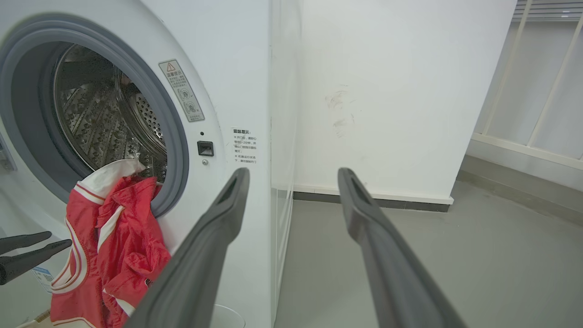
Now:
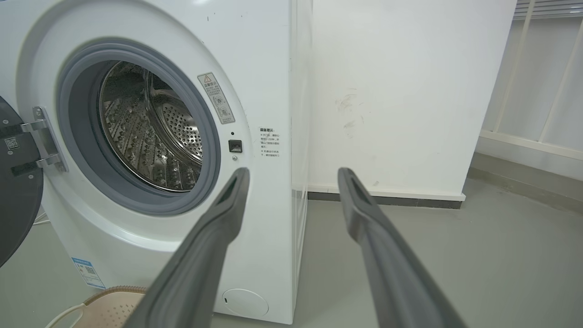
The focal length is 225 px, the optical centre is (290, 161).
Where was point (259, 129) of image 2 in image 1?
[233, 130]
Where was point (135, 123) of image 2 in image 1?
[104, 115]
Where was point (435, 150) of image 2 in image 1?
[425, 152]
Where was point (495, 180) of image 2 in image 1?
[482, 183]
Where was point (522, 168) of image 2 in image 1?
[508, 172]
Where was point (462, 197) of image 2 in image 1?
[451, 201]
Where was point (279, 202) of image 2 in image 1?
[256, 214]
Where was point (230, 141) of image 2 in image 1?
[199, 142]
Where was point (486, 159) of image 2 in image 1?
[474, 161]
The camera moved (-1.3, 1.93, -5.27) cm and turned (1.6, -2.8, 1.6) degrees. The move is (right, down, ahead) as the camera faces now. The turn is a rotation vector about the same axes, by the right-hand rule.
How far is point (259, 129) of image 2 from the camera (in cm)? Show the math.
Same point in image 1: (233, 130)
Lens distortion: small
Without the rotation = (233, 130) rotated by (-1.6, 2.8, -1.6) degrees = (244, 138)
Shift in x = 244 - 259 = -15 px
Pixels from centre = 244 - 290 = -46 px
Depth = (focal length · move right - pixels from centre · move ahead) / shift = (225 · (-1.3) - (-46) · (-5.27)) / (-15) = (-292.5 - 242.42) / (-15) = -534.92 / (-15) = 35.7 cm
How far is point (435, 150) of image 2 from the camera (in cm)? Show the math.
Same point in image 1: (425, 152)
Lens distortion: small
Without the rotation = (425, 152) rotated by (-1.6, 2.8, -1.6) degrees = (440, 154)
Shift in x = 440 - 435 = 5 px, too small to triangulate
Depth ≈ 92.4 cm
